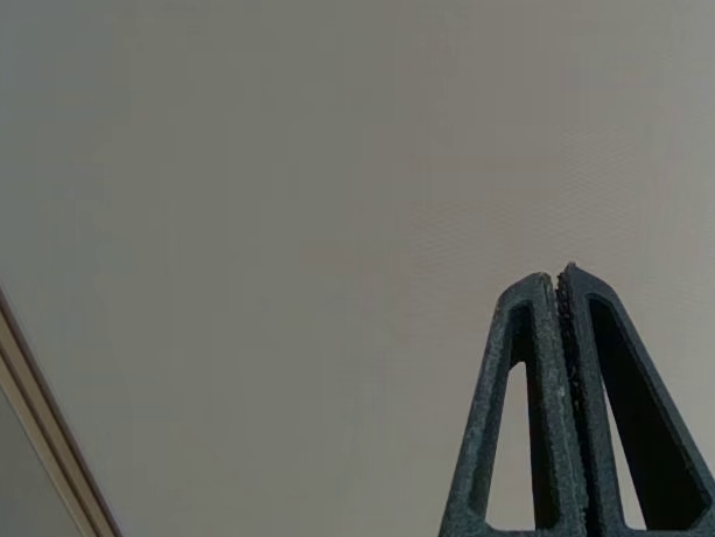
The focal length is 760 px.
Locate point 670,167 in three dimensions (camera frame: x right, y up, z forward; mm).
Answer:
(198, 65, 462)

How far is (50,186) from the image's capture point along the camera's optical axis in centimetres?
57.0

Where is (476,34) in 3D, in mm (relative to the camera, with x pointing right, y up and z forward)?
(70, 136, 448)

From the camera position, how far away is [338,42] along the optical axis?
468mm

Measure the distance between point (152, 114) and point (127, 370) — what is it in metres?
0.23

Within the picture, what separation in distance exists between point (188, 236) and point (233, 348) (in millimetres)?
100

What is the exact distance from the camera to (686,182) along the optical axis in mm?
466

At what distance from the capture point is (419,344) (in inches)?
22.70

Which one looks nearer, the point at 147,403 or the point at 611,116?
the point at 611,116

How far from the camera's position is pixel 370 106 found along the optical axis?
485 mm

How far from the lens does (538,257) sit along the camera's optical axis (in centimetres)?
51.5

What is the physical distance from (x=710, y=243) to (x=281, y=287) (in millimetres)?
306

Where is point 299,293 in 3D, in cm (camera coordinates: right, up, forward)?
(-4.0, -1.9, 57.3)

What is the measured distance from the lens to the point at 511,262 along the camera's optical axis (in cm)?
52.2

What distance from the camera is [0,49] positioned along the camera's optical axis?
52.3 centimetres

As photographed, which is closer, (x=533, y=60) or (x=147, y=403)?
(x=533, y=60)

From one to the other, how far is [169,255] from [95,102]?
0.372 ft

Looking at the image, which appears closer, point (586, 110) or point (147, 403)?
point (586, 110)

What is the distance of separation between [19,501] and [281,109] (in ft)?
1.79

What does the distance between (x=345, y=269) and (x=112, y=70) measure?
0.627ft

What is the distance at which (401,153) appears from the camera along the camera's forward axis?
0.50m
